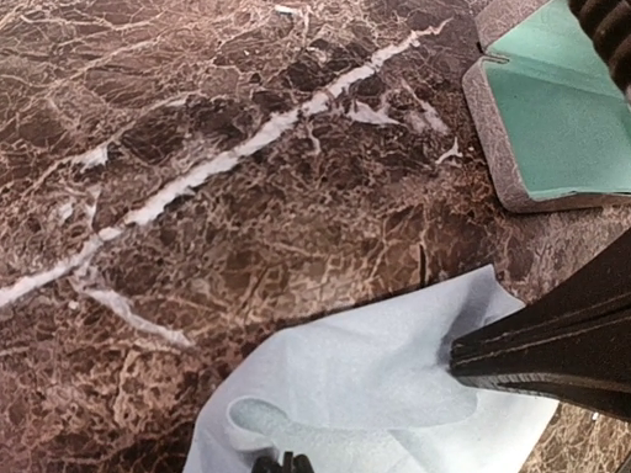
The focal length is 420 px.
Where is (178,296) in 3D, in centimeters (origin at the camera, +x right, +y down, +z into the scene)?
(-3.9, 1.7, 11.5)

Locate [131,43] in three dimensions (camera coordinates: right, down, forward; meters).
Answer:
(-0.064, -0.069, 0.129)

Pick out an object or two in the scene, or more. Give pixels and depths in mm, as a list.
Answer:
- open case [561,111]: 193 mm

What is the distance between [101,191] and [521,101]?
0.18 metres

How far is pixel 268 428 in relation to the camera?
0.11m

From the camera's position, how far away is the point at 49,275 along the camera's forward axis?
4.09 inches

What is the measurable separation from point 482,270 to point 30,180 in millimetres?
157

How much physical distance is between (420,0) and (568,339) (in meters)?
0.17

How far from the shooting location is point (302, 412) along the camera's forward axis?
0.384 feet

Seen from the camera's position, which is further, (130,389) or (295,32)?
(295,32)

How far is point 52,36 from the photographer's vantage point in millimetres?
120

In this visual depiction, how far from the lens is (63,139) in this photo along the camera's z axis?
0.11 meters

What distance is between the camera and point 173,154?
124 mm

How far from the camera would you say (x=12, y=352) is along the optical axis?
9.5cm

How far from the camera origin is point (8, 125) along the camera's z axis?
0.11 m

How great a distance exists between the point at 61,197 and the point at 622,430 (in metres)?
0.27

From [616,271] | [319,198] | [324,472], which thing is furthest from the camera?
[319,198]

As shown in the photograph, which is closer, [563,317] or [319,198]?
[563,317]
